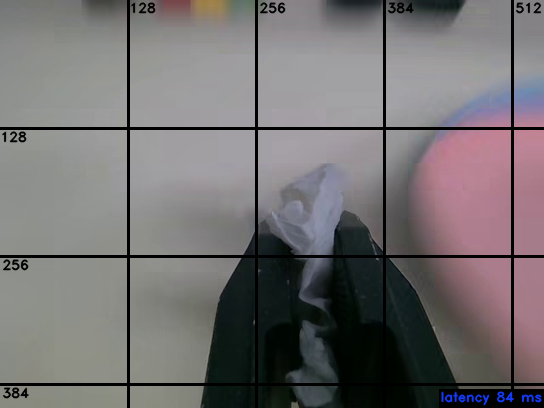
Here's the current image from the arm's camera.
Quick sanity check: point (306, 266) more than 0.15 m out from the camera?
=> Nope.
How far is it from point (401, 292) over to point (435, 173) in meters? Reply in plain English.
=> That's roughly 0.13 m.
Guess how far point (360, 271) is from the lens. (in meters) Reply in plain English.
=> Roughly 0.06 m from the viewpoint.
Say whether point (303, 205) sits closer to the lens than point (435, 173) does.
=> Yep.
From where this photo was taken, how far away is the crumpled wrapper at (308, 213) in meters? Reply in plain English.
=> Approximately 0.07 m.
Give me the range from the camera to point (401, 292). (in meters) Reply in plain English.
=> Its depth is about 0.06 m.
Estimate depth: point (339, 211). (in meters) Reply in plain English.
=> That's 0.08 m.
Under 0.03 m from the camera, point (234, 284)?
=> Nope.
